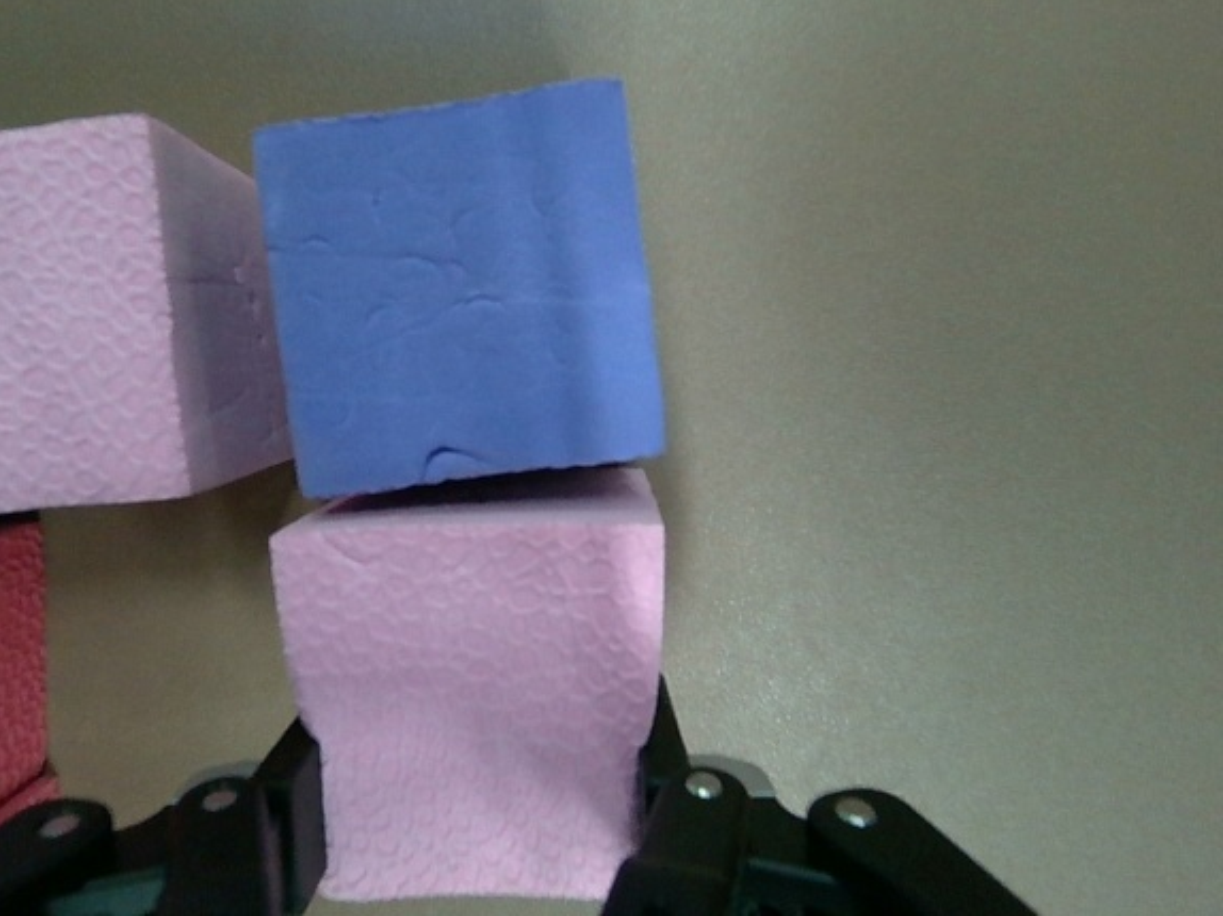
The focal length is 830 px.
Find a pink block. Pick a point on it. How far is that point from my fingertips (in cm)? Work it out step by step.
Where the fingertips would meet: at (492, 708), depth ≈ 16.4 cm
Pink block: at (471, 623), depth ≈ 12.5 cm
Ahead = object depth − fingertip depth = 12.5 − 16.4 = -3.9 cm
Right of the fingertips ≈ 0.0 cm
Down from the fingertips ≈ -2.7 cm
Straight-line distance = √(ahead² + right² + down²) = √((-3.9)² + 0.0² + (-2.7)²) = 4.7 cm
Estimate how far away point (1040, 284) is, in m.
0.183
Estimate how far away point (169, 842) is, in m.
0.107
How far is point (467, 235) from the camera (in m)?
0.127
